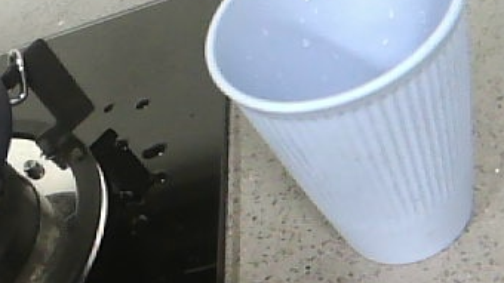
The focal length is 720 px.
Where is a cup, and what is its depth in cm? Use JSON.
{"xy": [338, 43], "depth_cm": 27.5}
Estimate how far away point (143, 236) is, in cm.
34.2
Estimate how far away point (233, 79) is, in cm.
23.6
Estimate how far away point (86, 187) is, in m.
0.36
